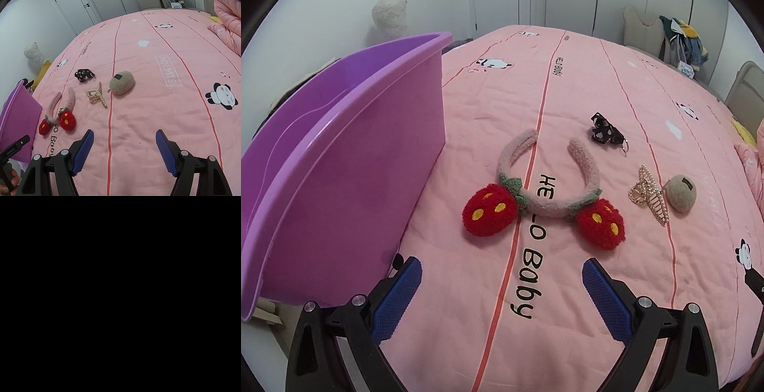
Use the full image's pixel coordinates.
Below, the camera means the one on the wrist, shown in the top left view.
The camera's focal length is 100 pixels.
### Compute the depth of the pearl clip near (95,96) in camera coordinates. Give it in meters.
It's roughly 0.321m from the lens.

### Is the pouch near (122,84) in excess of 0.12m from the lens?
Yes

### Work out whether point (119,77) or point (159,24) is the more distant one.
Point (159,24) is further.

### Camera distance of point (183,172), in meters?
About 0.044m.

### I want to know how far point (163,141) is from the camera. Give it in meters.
The depth is 0.085m.

